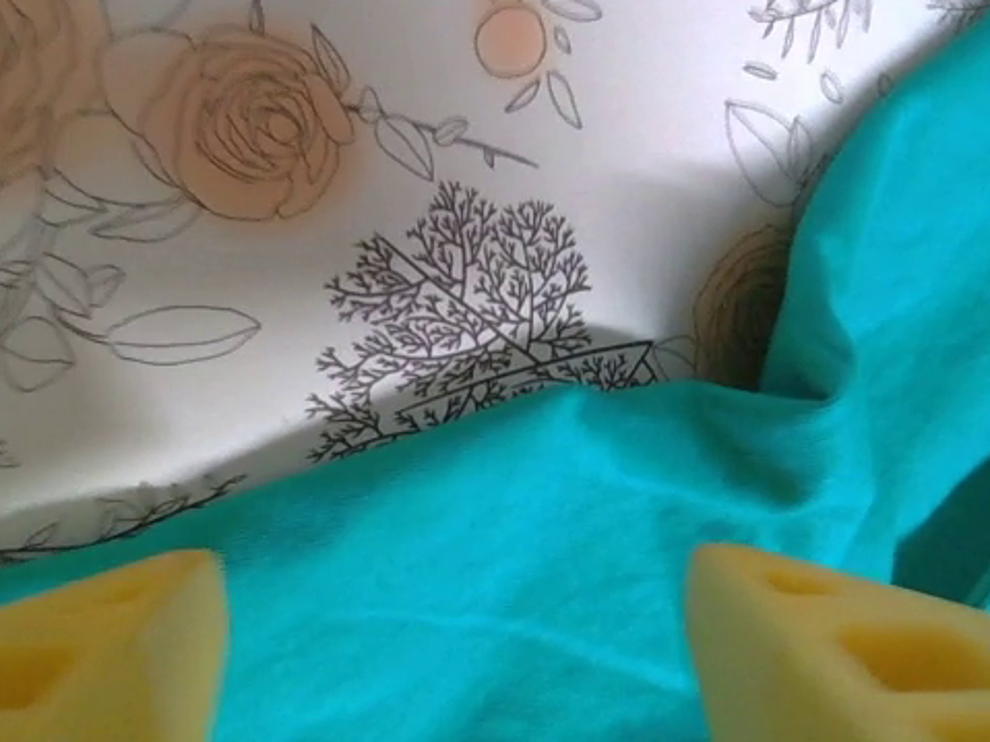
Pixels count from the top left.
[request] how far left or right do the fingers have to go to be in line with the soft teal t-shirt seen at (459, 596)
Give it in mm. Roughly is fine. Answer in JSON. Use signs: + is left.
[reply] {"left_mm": -1}
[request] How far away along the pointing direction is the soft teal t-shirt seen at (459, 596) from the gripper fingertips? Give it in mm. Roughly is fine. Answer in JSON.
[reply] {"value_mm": 24}
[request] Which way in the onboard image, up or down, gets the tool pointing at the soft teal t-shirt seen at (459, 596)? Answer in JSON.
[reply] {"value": "down"}
